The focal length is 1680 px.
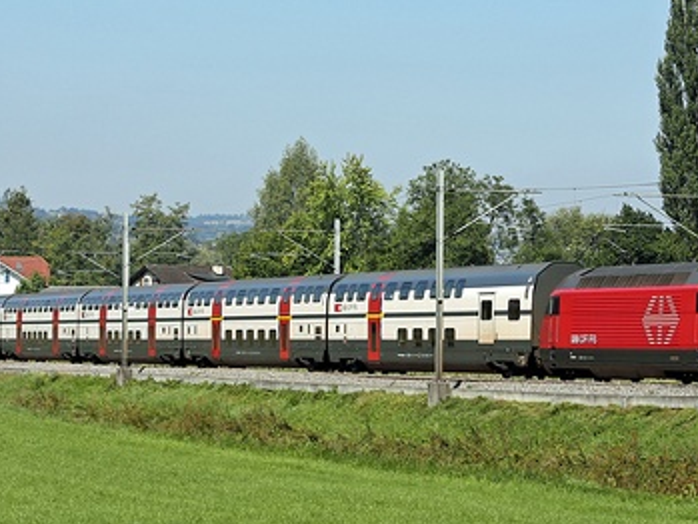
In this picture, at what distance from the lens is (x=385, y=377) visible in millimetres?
68029

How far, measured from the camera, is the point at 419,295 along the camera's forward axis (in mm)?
68514

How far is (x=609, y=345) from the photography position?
189 feet

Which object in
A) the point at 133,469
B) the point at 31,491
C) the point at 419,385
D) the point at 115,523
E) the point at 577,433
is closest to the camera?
the point at 115,523

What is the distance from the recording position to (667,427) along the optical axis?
1914 inches

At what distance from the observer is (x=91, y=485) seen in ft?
125

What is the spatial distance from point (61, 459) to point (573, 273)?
22.9 m

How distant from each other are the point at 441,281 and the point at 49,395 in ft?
85.2

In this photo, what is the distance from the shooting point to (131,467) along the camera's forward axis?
4388 centimetres

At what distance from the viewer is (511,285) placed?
62676mm

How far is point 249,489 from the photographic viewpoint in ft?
124

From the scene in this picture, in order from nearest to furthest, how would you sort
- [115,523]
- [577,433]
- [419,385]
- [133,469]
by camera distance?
[115,523], [133,469], [577,433], [419,385]

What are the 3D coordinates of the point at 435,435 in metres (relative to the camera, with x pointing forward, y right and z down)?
(52.26, 2.69, 5.41)

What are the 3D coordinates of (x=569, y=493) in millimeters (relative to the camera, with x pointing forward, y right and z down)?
(39490, 5197, 5459)

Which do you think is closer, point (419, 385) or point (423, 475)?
point (423, 475)

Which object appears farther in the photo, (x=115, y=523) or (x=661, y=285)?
(x=661, y=285)

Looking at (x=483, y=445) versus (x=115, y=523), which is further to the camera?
(x=483, y=445)

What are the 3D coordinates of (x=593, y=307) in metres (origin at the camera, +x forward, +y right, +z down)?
(58.27, 8.47, 1.57)

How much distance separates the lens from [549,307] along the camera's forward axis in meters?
61.0

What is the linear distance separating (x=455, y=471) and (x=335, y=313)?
30867 mm

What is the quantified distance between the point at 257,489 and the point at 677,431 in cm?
1536

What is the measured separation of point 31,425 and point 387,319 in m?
16.5

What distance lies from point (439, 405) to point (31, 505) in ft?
90.4
